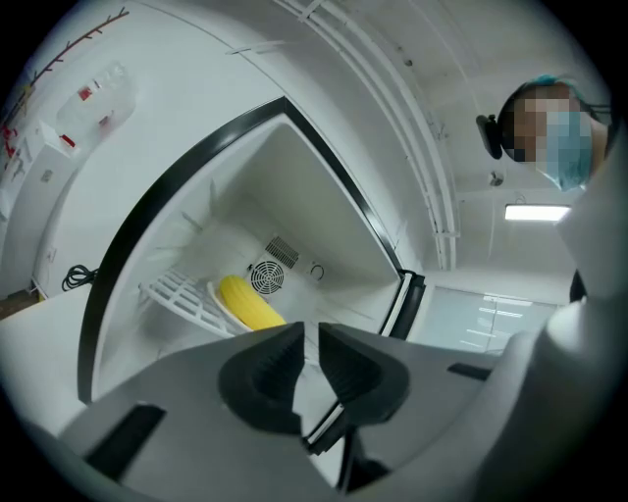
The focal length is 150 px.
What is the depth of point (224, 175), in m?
0.13
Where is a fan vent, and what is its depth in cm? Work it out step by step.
Location: (267, 276)
Endpoints: (250, 277), (283, 277)
Size in pixels = 283 - 250 = 33 px
True size ~ 7.9 cm
Depth = focal length * true size / size in pixels = 150 * 7.9 / 33 = 35.9 cm
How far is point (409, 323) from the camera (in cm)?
25.8
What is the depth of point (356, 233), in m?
0.25
